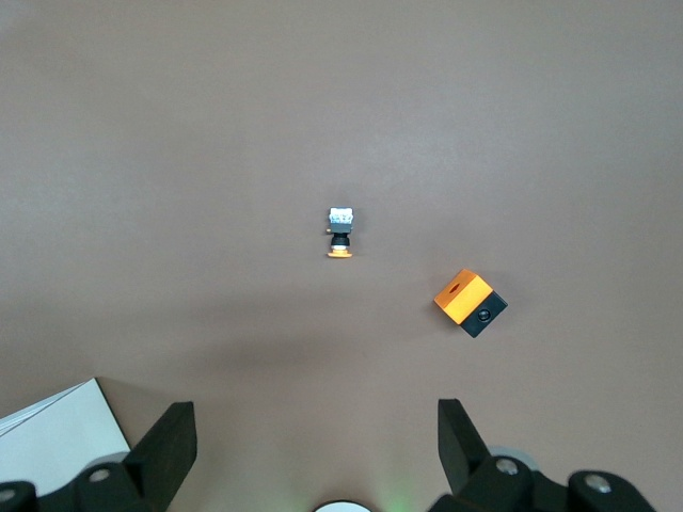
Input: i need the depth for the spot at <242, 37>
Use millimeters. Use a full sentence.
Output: In this image, the depth of the spot at <242, 37> is roughly 625 millimeters.
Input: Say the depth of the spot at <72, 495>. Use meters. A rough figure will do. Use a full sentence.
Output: In camera coordinates, the spot at <72, 495> has a depth of 0.10 meters.
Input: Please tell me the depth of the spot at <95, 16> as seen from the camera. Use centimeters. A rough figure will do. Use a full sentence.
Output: The camera sees the spot at <95, 16> at a depth of 62 centimeters.
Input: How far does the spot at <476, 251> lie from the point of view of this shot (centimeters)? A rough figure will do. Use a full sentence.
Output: Looking through the camera, the spot at <476, 251> is about 66 centimeters away.
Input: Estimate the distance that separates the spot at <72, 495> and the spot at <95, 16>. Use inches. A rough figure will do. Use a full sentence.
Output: The estimated distance from the spot at <95, 16> to the spot at <72, 495> is 29 inches.
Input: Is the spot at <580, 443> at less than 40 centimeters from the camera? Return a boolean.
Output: false
